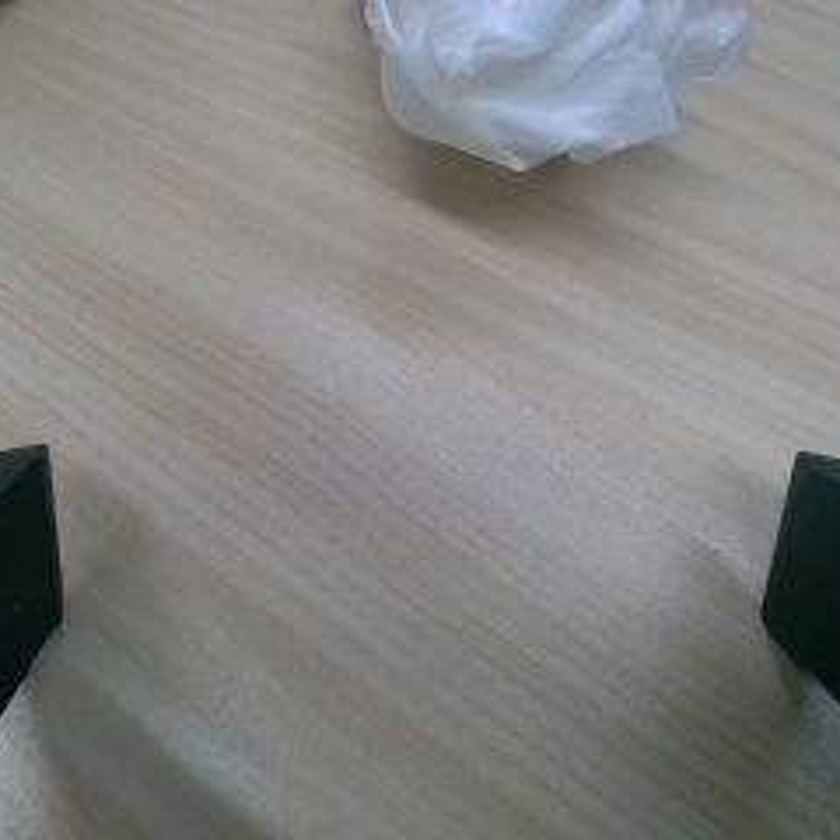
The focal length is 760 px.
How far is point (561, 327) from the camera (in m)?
0.12
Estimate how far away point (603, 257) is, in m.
0.12
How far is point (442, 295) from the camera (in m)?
0.12
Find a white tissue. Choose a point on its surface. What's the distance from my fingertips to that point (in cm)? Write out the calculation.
Where the fingertips would meet: pixel (395, 464), depth: about 11.2 cm
White tissue: pixel (523, 78), depth: about 9.9 cm
Forward = object depth - fingertip depth = 9.9 - 11.2 = -1.3 cm
Right of the fingertips: about 1.6 cm
Down from the fingertips: about -5.1 cm
Straight-line distance = sqrt(forward^2 + right^2 + down^2) = sqrt((-1.3)^2 + 1.6^2 + (-5.1)^2) = 5.5 cm
